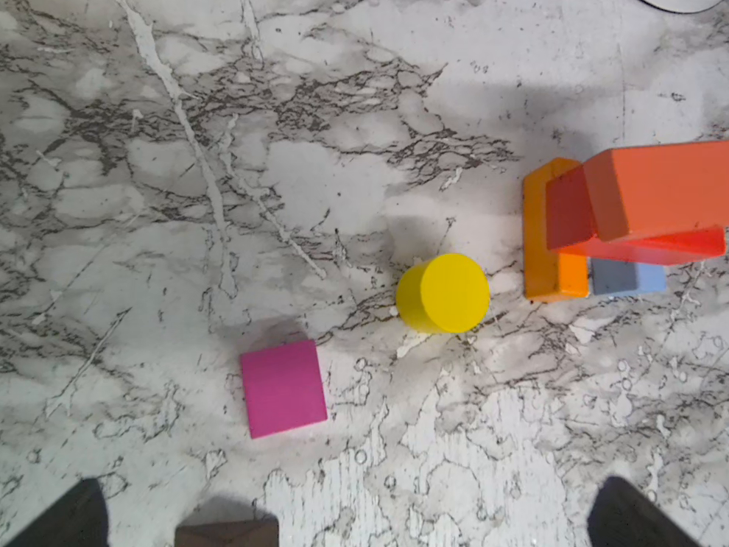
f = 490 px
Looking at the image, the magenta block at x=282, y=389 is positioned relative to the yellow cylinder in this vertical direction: down.
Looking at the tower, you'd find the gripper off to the left in this shot.
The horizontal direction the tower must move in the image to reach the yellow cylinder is left.
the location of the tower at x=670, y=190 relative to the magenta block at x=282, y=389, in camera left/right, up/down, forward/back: 13.8 cm right, 7.0 cm up and 1.6 cm back
